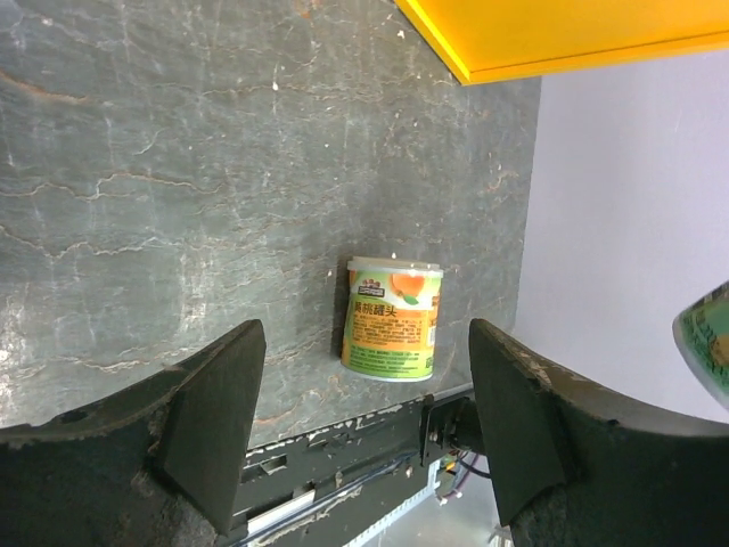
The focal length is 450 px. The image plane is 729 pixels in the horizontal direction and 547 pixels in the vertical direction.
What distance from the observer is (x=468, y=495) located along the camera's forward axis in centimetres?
68.0

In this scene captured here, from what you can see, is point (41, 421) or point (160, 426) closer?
point (160, 426)

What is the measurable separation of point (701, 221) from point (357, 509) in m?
0.698

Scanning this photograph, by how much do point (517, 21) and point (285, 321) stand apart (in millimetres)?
343

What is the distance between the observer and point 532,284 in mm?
847

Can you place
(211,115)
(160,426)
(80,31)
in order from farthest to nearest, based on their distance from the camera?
(211,115)
(80,31)
(160,426)

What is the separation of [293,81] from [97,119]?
135 mm

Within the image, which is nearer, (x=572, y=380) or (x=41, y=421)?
(x=572, y=380)

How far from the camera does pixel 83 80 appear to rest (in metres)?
0.192

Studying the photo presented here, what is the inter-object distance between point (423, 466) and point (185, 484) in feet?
1.558

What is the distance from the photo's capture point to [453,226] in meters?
0.542

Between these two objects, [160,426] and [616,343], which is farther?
[616,343]

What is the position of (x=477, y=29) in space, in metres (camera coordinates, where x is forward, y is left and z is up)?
(0.426, -0.103, 0.235)

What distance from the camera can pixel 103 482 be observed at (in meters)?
0.062

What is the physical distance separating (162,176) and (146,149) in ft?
0.048

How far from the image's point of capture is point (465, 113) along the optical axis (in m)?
0.542

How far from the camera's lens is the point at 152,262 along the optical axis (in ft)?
0.741

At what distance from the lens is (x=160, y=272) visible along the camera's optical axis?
230mm

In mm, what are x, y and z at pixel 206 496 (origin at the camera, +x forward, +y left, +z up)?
(100, 37, -51)

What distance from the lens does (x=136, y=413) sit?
78 millimetres

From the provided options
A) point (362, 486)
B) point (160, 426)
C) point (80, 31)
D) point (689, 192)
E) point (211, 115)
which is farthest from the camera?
point (689, 192)

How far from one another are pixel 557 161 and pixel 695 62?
257 mm

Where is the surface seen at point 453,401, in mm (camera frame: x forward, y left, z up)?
(558, -104, -162)
